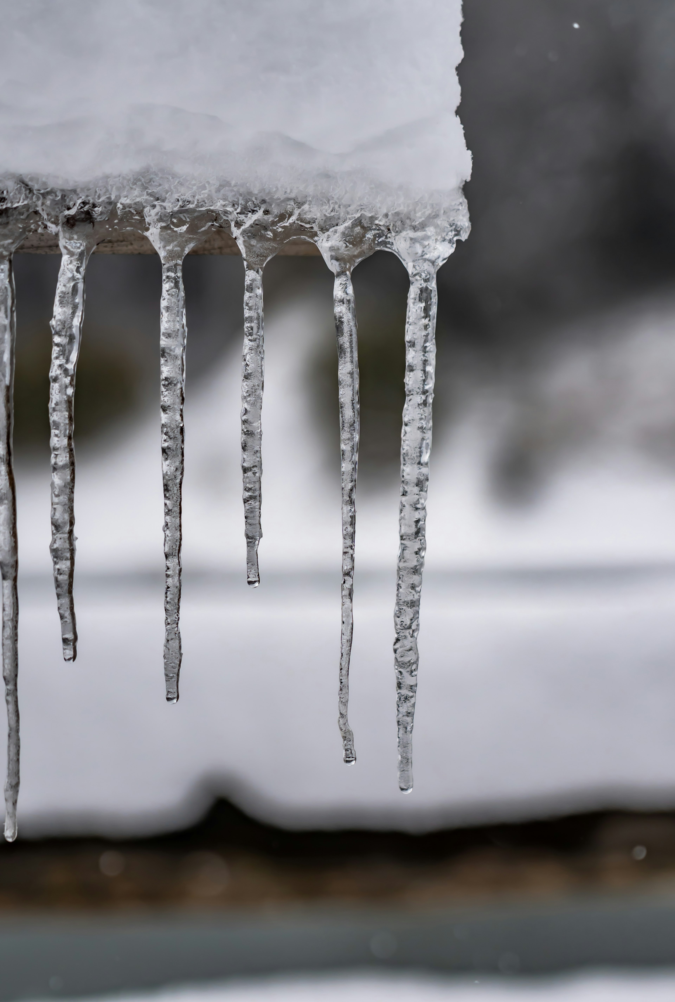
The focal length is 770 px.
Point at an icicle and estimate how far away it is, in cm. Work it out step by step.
Pixel: (347, 385)
Endpoints: (347, 221), (347, 762)
Span in the image = 762 − 221 = 541 px
Real span ≈ 25.0 cm
Depth = focal length × real span / span in the image = 770 × 25.0 / 541 = 35.6 cm
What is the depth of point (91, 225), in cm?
32.7
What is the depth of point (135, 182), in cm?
30.7
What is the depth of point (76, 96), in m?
0.296
